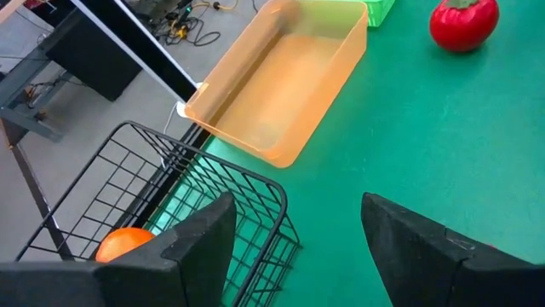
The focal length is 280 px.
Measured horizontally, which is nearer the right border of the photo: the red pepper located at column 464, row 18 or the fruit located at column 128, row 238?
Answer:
The red pepper
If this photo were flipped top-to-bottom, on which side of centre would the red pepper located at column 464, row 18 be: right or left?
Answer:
Right
